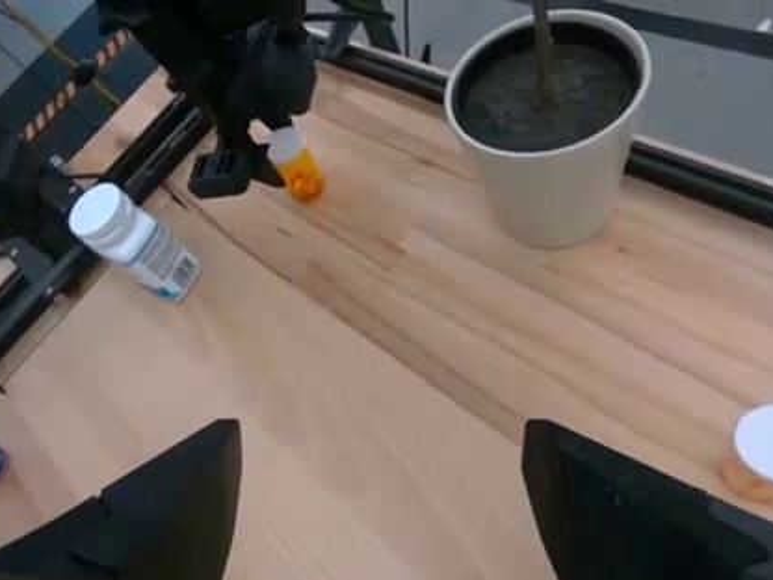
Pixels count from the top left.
[INFO] TCP approach offset of the white bottle: 27.7cm
